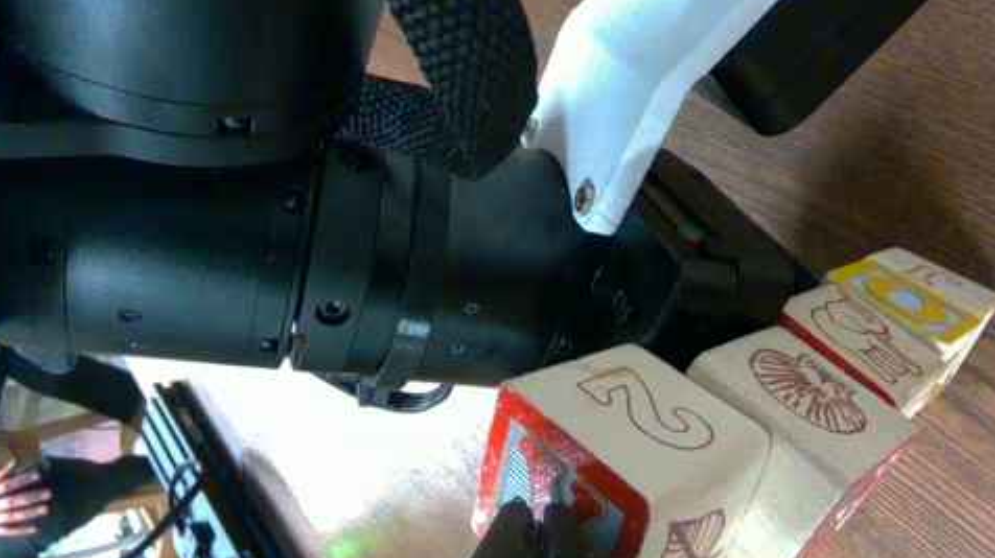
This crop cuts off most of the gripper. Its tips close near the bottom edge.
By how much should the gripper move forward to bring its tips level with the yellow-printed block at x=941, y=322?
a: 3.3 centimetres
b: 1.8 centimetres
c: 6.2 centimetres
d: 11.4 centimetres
c: 6.2 centimetres
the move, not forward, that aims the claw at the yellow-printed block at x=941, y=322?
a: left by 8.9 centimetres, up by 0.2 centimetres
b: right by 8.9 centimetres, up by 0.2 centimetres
b: right by 8.9 centimetres, up by 0.2 centimetres
